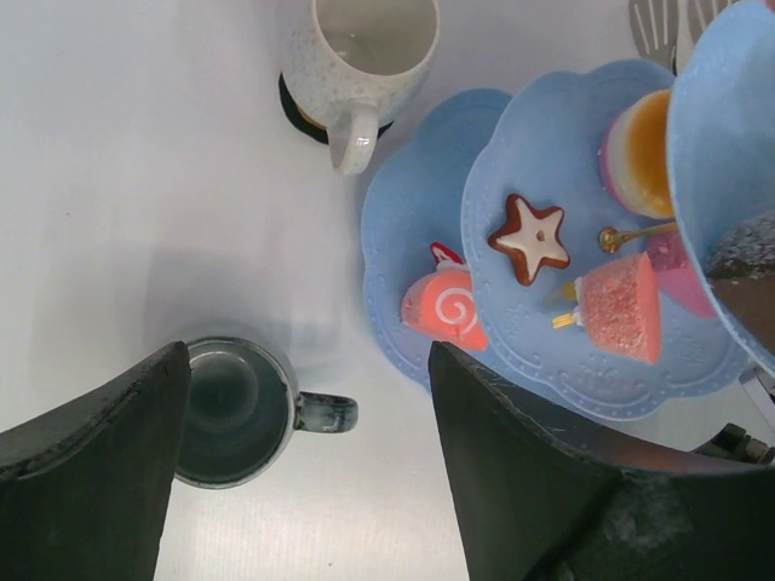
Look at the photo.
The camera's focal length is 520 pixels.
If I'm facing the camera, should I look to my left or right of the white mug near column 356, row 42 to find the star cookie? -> Left
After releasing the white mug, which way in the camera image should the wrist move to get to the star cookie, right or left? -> Right
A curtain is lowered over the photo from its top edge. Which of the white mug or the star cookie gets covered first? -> The white mug
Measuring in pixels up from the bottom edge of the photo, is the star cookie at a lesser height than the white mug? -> Yes
